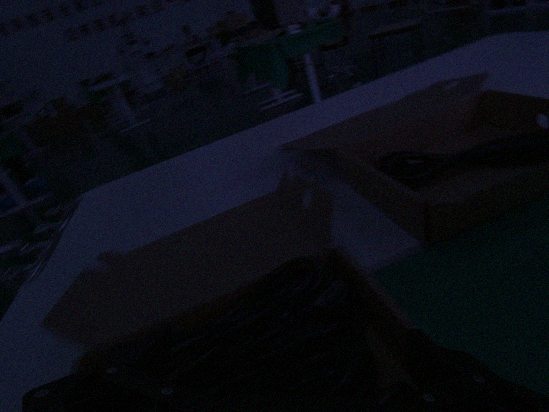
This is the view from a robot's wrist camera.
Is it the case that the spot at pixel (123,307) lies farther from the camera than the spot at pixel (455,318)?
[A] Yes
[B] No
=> [A]
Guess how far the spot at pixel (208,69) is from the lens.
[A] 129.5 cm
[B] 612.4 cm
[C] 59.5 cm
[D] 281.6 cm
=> [B]
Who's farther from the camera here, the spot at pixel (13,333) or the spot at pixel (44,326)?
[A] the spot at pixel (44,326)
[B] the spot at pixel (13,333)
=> [B]
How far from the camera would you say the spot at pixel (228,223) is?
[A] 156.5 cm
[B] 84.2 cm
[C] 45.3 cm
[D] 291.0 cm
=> [C]
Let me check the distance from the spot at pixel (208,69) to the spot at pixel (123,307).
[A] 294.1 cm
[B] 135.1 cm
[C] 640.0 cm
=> [C]
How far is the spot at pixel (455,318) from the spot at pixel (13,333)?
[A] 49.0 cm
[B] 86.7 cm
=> [A]
